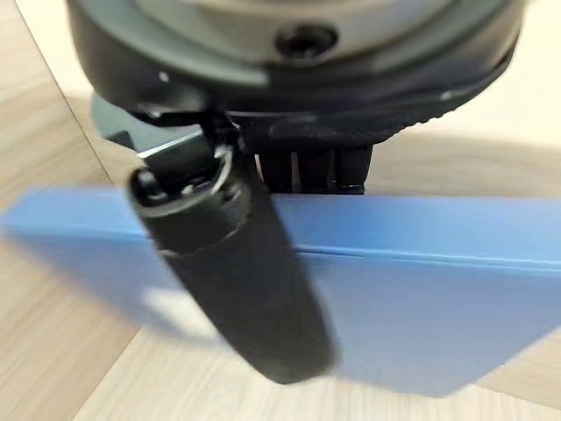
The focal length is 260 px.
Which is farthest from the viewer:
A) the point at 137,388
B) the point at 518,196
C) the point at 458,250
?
the point at 137,388

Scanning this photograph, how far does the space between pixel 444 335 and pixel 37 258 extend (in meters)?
0.18

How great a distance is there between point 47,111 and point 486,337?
304 millimetres

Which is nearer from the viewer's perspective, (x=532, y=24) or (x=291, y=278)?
(x=291, y=278)

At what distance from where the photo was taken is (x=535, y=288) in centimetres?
7.6

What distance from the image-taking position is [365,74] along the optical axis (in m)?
0.05

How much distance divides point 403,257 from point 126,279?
127 millimetres

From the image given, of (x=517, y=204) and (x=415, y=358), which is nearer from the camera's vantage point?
(x=517, y=204)

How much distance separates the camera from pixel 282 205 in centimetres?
9.0

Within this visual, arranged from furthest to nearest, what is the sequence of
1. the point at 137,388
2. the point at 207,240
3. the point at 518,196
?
1. the point at 137,388
2. the point at 518,196
3. the point at 207,240

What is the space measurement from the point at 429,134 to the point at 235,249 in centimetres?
11.5

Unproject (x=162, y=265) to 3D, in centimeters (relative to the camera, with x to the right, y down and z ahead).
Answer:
(-5.1, 2.0, 11.7)

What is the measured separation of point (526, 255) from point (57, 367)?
0.35 m

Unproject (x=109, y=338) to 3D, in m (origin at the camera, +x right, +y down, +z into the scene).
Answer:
(-0.191, 0.133, 0.300)

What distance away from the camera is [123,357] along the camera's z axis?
1.045 feet

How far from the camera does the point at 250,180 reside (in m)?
0.06

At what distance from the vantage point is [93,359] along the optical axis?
0.28m

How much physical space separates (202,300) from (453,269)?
71mm

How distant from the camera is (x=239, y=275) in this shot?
61 mm

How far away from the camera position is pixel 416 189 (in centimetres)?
15.0

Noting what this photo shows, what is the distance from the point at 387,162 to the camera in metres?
0.14

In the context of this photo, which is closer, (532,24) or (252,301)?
(252,301)

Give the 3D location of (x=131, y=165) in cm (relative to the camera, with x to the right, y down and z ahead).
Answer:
(-13.4, -4.9, 24.3)
